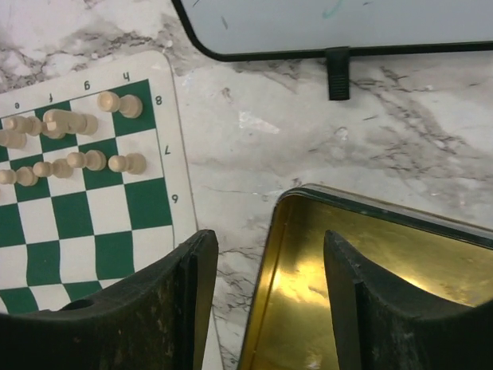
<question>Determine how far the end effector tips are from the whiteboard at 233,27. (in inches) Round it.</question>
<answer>~5 in.</answer>
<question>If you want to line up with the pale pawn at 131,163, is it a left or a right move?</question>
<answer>Left.</answer>
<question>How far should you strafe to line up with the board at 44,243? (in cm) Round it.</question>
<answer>20 cm to the left.</answer>
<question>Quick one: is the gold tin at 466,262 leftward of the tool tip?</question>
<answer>No.</answer>
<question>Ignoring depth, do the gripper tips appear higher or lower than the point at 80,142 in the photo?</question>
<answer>Lower.</answer>
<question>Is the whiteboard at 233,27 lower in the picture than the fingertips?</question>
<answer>No.</answer>
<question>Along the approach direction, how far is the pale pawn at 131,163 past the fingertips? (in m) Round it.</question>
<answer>~0.10 m.</answer>
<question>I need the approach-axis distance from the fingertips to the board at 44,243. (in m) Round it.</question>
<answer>~0.08 m.</answer>
